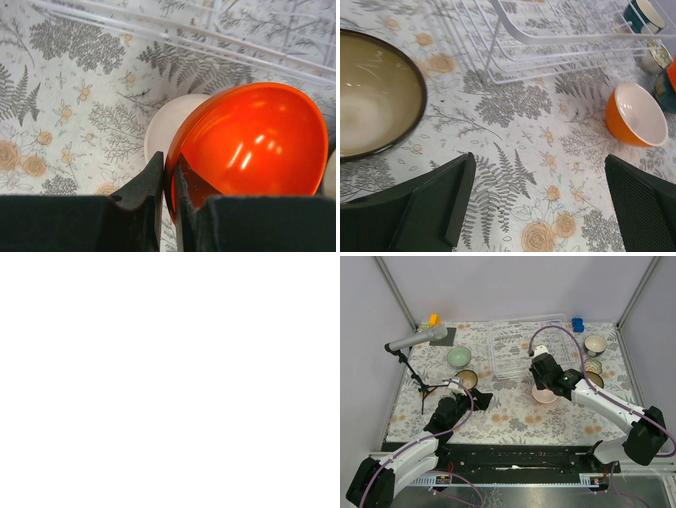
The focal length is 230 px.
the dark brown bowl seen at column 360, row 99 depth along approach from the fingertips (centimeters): 7.1
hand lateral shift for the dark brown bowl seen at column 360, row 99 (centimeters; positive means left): +16.5
